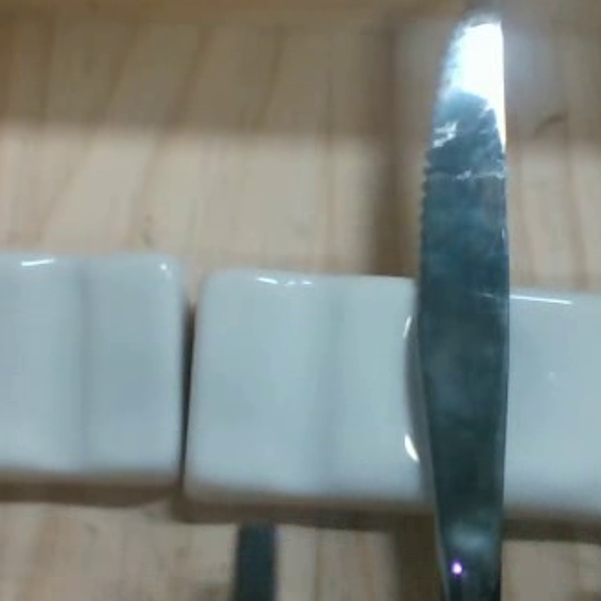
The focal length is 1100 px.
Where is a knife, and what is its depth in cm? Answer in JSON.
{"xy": [462, 288], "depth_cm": 21.9}
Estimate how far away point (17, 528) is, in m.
0.23
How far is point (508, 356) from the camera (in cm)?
21.7
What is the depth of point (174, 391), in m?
0.22
